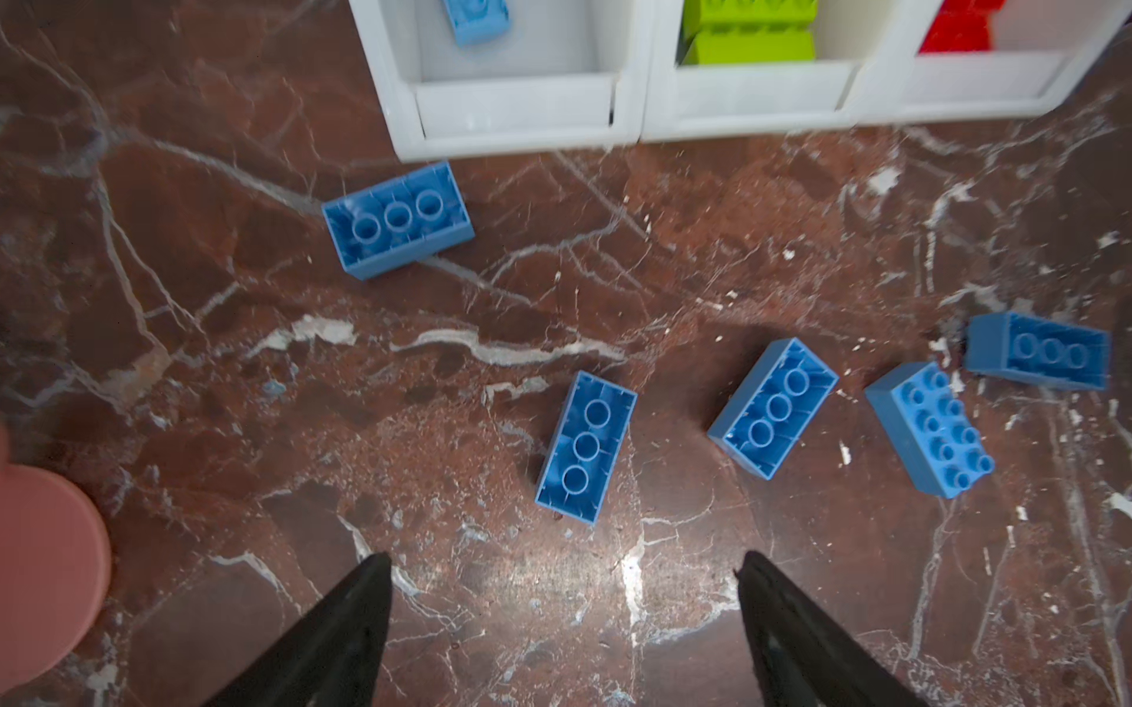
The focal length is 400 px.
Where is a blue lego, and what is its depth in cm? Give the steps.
Location: (591, 430)
Opposite edges: (554, 436), (616, 457)
Apparent size = √((616 - 554)² + (457 - 436)²) = 65 px
True size ≈ 3.3 cm
Distance from the camera = focal length × true size / apparent size = 400 × 3.3 / 65 = 20.3 cm
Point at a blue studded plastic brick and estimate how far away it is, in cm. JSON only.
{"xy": [787, 384], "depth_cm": 21.5}
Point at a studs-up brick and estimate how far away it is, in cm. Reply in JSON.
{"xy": [937, 443], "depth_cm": 21.4}
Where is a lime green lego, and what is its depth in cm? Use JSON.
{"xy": [768, 45], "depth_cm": 20.3}
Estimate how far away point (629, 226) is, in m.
0.227
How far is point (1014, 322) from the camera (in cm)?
22.2
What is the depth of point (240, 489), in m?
0.201
